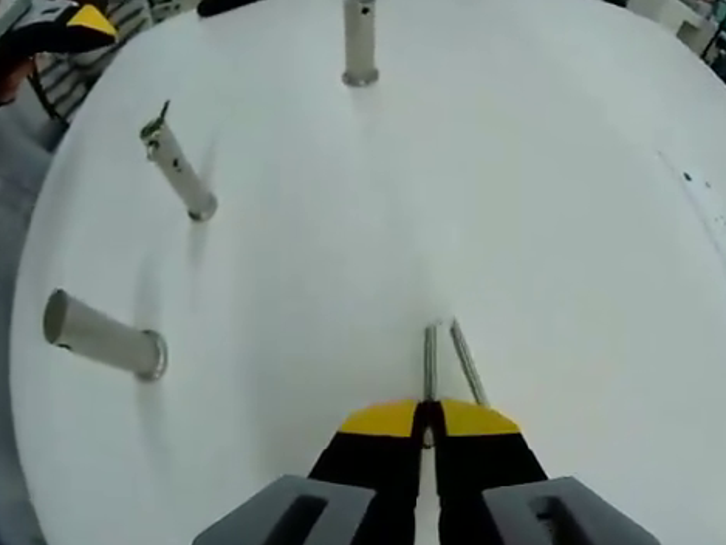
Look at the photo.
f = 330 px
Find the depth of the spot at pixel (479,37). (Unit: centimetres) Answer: 23.6
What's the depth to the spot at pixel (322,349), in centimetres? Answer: 13.4
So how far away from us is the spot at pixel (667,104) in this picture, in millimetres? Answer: 208
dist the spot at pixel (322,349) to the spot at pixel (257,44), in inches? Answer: 11.1
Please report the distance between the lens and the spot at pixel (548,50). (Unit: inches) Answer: 9.1
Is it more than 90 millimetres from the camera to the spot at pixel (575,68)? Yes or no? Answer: Yes.
